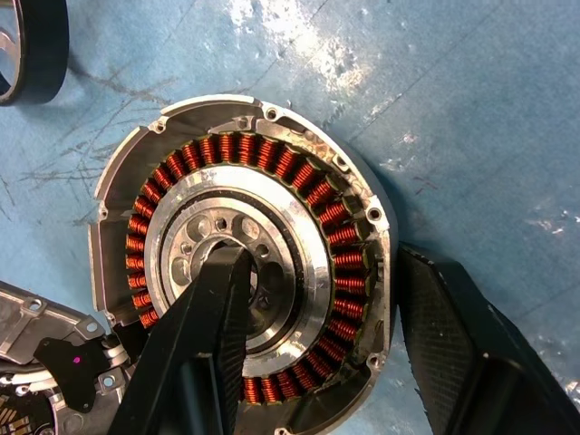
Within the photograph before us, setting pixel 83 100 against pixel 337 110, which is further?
pixel 83 100

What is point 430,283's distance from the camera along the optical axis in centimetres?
8.3

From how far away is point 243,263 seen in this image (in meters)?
0.097

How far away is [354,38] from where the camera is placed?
0.100m

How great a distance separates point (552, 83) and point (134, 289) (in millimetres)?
139

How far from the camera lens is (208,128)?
115mm

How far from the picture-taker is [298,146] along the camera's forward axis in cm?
10.0

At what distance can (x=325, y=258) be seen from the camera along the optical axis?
9.4cm

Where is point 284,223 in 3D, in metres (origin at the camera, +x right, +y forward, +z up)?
(-0.002, 0.098, -0.001)

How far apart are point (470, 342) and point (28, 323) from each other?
0.116 m

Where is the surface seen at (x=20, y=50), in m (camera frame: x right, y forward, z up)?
(-0.095, 0.124, 0.060)

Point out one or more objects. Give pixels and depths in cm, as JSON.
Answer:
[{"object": "motor housing", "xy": [283, 283], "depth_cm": 10.0}]

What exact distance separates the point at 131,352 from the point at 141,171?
62 mm

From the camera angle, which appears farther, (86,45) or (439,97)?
(86,45)

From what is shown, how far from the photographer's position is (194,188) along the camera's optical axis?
0.349 ft

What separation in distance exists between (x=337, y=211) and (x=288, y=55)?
0.170 ft

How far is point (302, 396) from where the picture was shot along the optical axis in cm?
10.3
